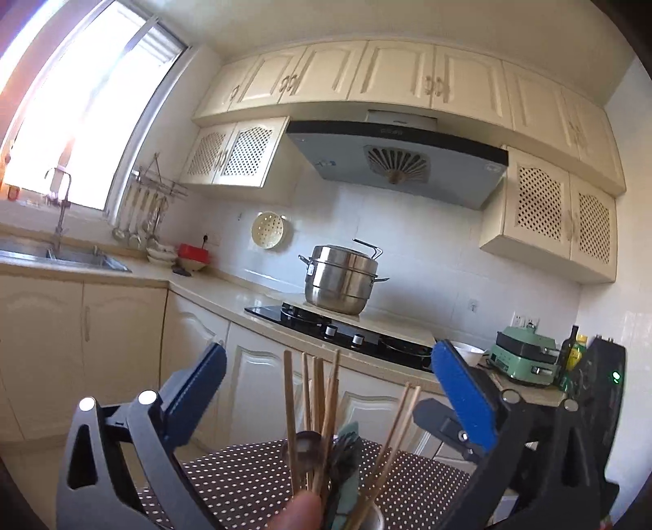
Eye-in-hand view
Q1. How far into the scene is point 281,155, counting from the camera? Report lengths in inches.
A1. 48.0

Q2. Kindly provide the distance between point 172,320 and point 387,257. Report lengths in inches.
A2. 42.5

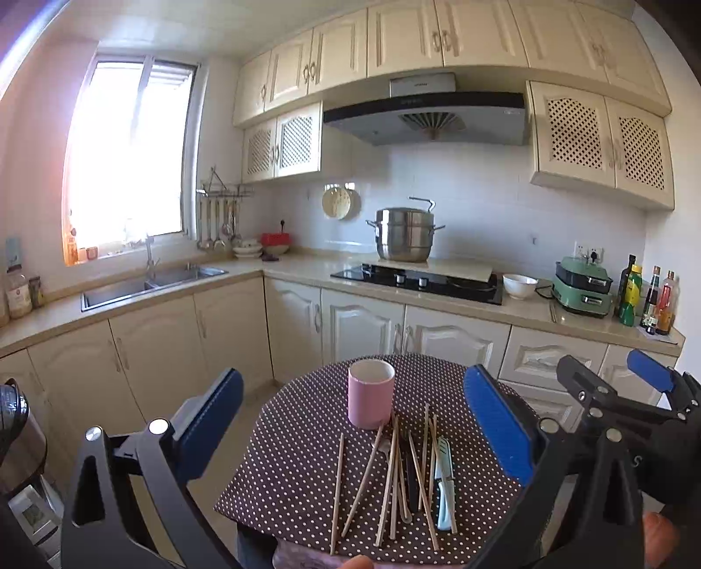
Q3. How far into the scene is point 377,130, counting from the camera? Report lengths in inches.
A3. 47.8

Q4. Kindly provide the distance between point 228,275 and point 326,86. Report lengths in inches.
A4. 43.7

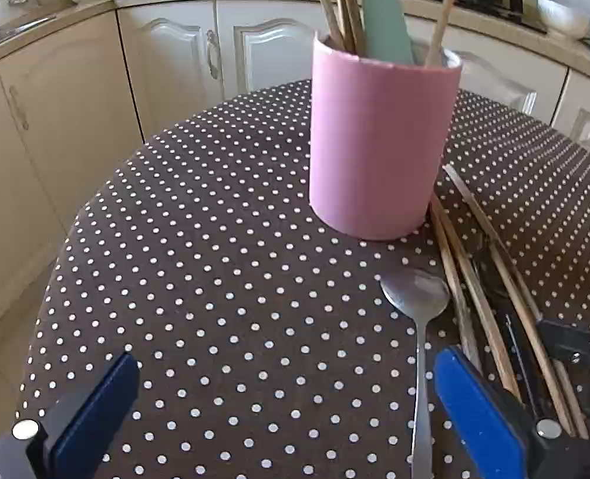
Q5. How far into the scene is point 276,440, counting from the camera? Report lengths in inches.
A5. 5.2

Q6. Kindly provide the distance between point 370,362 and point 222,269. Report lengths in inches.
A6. 3.7

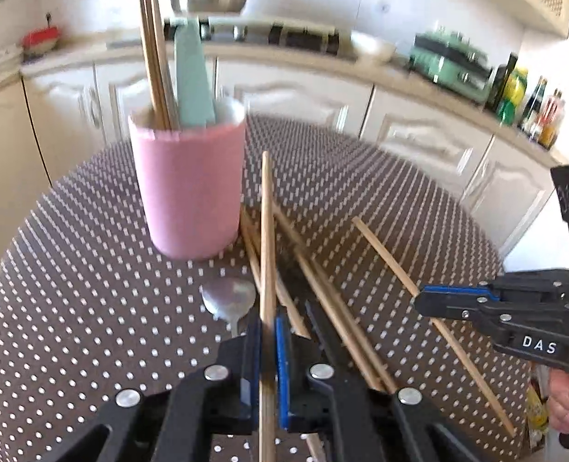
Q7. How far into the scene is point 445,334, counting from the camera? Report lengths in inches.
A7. 7.9

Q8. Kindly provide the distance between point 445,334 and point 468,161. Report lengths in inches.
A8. 29.0

